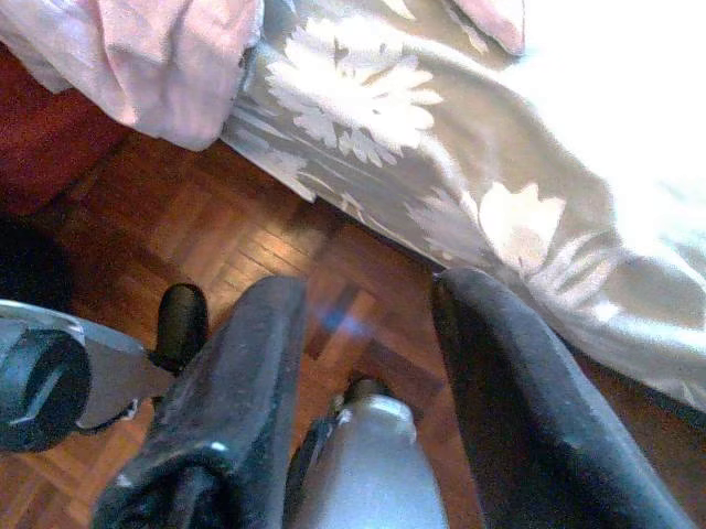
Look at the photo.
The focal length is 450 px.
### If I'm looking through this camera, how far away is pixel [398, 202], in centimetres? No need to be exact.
In this image, the depth of pixel [398, 202] is roughly 40 centimetres.

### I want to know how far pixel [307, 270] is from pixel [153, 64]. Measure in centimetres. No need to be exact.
Taking depth into account, pixel [307, 270] and pixel [153, 64] are 41 centimetres apart.

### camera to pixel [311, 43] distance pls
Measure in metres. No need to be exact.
Relative to the camera, pixel [311, 43] sits at a depth of 0.29 metres.

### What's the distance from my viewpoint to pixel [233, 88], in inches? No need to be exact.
Measured from the camera, pixel [233, 88] is 14 inches away.

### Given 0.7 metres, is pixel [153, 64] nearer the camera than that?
Yep.

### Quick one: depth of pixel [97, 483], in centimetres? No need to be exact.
In this image, the depth of pixel [97, 483] is roughly 68 centimetres.

